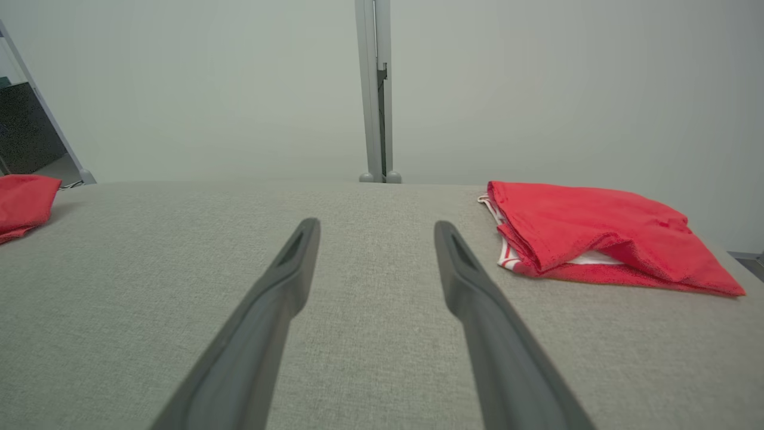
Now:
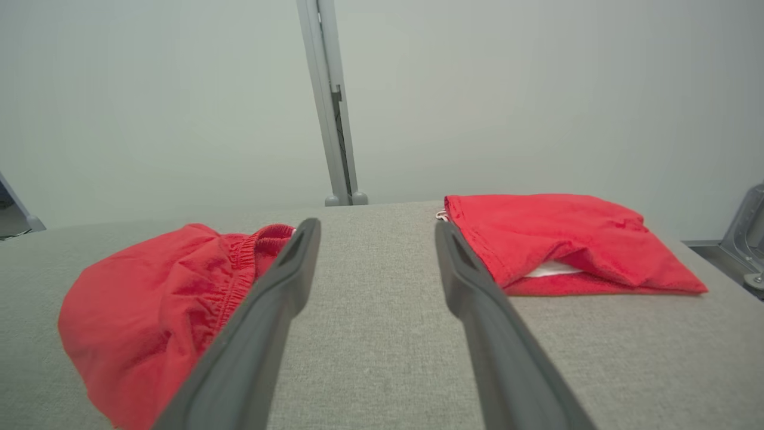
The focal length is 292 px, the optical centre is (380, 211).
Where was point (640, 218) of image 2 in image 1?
[684, 220]
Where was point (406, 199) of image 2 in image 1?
[439, 182]
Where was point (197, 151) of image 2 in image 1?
[242, 119]
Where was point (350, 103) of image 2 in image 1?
[394, 83]
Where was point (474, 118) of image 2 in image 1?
[519, 106]
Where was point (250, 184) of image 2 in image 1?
[289, 155]
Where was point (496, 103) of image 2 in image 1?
[544, 92]
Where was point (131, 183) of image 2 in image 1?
[178, 145]
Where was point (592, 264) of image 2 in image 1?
[635, 257]
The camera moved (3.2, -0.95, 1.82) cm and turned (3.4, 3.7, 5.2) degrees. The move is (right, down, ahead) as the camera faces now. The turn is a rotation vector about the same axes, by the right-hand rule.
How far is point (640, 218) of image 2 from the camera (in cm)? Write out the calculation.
Same point in image 1: (684, 220)
Lens distortion: too large to triangulate
Estimated depth: about 30.7 cm
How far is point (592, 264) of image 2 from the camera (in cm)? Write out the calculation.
Same point in image 1: (635, 257)
Lens distortion: too large to triangulate
Estimated depth: about 24.6 cm
